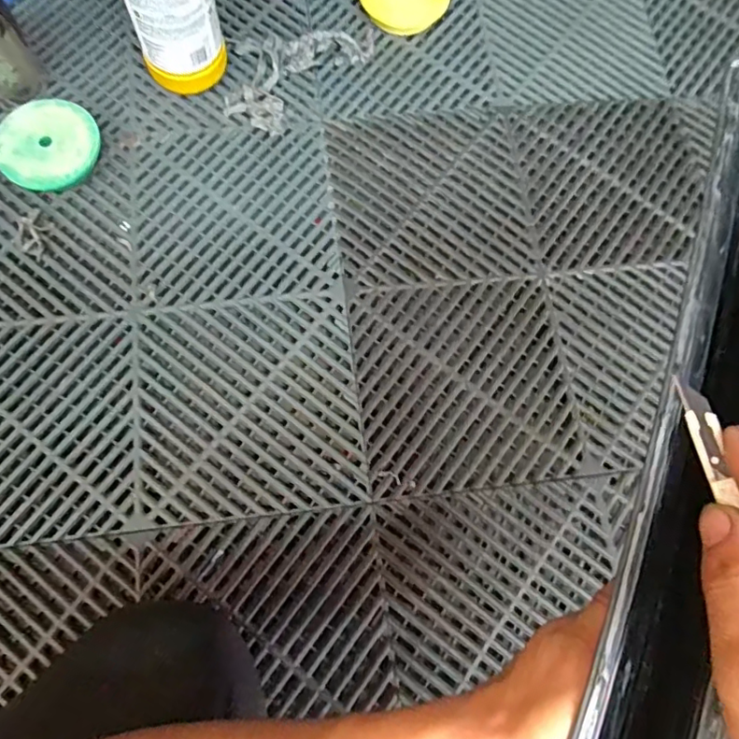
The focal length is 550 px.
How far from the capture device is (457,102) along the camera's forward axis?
605 millimetres

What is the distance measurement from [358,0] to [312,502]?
0.544m

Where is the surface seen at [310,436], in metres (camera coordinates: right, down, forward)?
(-0.054, 0.061, 0.501)

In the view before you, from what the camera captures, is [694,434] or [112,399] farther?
[112,399]

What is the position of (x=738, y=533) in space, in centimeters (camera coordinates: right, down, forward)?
(13.6, 6.1, 21.3)

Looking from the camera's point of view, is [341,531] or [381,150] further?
[381,150]

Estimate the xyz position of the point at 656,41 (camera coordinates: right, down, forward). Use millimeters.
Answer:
(332, -380, 656)

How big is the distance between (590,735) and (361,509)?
10.60 inches

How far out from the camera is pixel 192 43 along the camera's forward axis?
51.8 cm

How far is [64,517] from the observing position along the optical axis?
1.499 feet

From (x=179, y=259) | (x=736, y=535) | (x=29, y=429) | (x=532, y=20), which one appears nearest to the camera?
(x=736, y=535)

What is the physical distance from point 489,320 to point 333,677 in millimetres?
342

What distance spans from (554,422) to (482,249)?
7.24 inches

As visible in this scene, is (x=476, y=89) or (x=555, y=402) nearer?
(x=555, y=402)

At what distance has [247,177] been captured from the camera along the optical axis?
0.563 m

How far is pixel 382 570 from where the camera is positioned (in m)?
0.473

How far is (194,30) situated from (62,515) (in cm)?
45.3

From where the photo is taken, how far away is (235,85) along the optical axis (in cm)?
58.5

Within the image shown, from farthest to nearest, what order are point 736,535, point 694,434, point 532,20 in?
1. point 532,20
2. point 694,434
3. point 736,535

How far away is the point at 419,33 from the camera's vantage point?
0.620m

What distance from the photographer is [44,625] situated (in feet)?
1.441

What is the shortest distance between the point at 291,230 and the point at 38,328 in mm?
254

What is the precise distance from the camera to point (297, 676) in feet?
1.459
